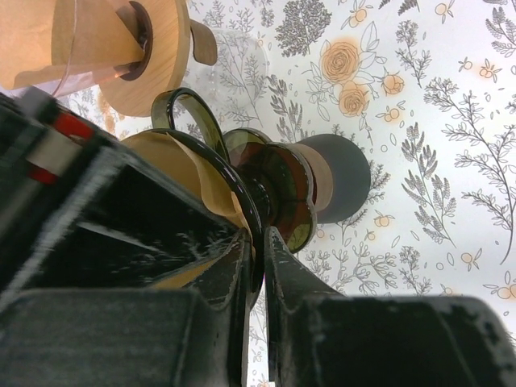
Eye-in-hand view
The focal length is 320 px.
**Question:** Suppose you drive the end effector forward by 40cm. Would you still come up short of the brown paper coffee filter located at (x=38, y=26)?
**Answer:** no

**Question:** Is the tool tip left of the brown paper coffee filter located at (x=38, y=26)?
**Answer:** no

